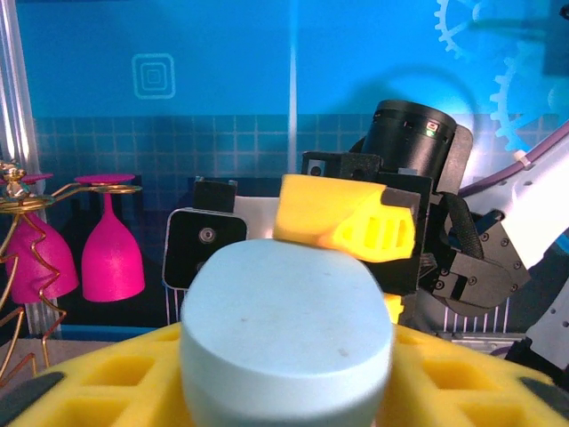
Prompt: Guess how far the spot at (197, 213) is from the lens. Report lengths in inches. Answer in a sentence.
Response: From the viewpoint of this photo, the spot at (197, 213) is 7.0 inches away.

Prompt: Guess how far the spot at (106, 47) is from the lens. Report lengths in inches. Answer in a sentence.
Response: From the viewpoint of this photo, the spot at (106, 47) is 23.7 inches away.

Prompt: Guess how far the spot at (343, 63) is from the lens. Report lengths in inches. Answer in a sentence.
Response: From the viewpoint of this photo, the spot at (343, 63) is 22.9 inches away.

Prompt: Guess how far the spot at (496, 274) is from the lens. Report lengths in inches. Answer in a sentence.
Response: From the viewpoint of this photo, the spot at (496, 274) is 9.1 inches away.

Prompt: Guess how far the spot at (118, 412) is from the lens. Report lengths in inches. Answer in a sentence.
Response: From the viewpoint of this photo, the spot at (118, 412) is 2.2 inches away.

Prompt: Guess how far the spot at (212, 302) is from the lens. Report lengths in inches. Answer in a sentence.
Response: From the viewpoint of this photo, the spot at (212, 302) is 2.5 inches away.

